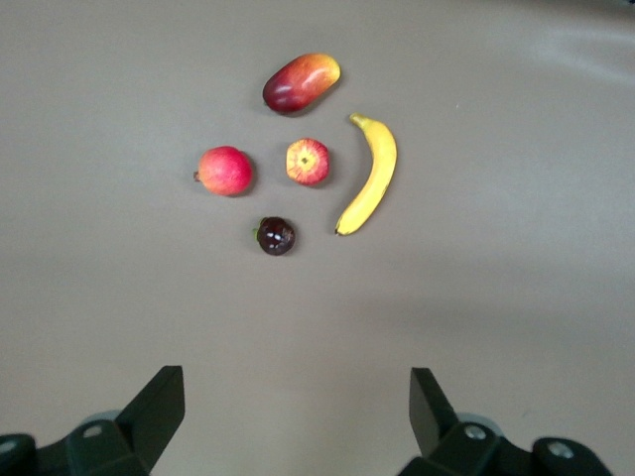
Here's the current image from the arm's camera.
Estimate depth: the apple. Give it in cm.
approx. 56.2 cm
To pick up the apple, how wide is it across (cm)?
approx. 6.4 cm
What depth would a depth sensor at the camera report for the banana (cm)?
approx. 58.7 cm
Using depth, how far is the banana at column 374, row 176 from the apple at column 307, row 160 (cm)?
approx. 10.7 cm
